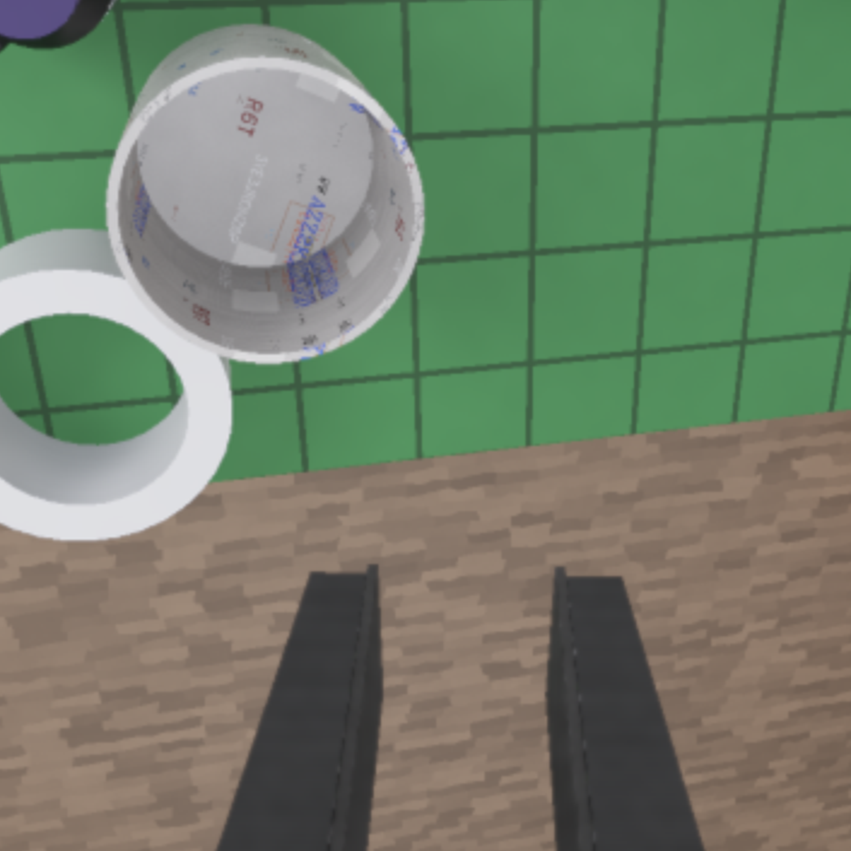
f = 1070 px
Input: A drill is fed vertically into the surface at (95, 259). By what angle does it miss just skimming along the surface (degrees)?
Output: 0
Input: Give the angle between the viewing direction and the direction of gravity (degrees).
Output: 29
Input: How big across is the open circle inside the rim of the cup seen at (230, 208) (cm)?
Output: 8.8
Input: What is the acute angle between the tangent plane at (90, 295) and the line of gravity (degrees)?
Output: 90
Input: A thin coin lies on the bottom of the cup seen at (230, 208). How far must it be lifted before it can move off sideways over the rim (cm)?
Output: 8.4
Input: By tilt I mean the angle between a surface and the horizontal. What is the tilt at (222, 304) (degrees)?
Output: 89
